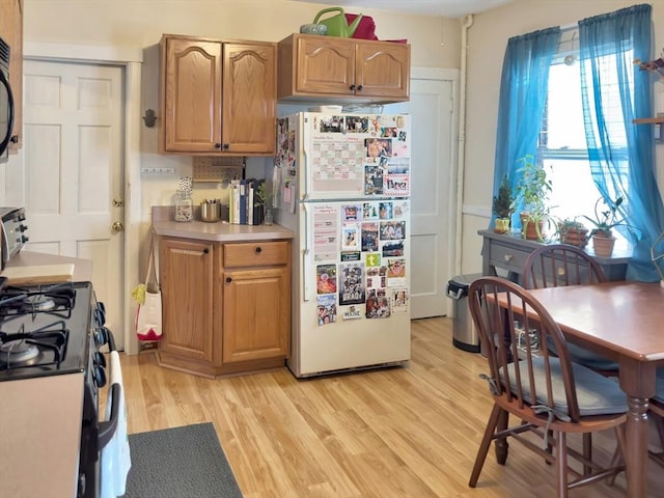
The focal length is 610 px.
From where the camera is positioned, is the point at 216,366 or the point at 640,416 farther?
the point at 216,366

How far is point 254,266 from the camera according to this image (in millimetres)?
3668

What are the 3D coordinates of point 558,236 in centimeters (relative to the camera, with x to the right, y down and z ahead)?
(138, -8, 372)

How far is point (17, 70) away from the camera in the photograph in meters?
2.65

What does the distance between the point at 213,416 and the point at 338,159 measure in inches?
63.5

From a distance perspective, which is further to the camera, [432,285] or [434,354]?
[432,285]

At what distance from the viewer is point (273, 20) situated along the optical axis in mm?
4176

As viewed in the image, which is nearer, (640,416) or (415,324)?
(640,416)

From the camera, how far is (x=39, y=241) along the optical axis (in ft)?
12.7

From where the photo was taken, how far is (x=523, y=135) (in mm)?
3996

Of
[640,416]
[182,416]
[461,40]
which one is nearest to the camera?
[640,416]

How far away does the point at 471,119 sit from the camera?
4.75m

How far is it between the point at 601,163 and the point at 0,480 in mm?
3285

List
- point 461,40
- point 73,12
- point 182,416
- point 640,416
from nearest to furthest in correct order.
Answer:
point 640,416
point 182,416
point 73,12
point 461,40

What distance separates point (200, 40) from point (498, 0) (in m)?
2.05

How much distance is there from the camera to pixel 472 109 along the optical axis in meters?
4.72

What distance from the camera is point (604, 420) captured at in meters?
2.13

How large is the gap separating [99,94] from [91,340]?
2.81m

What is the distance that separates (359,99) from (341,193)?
2.52 ft

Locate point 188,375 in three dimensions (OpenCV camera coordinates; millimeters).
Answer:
(-886, 777, 3752)

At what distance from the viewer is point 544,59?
3828 millimetres

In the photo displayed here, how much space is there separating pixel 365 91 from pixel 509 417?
6.96 feet

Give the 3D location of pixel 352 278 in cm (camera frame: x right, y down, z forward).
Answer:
(12, 18, 373)
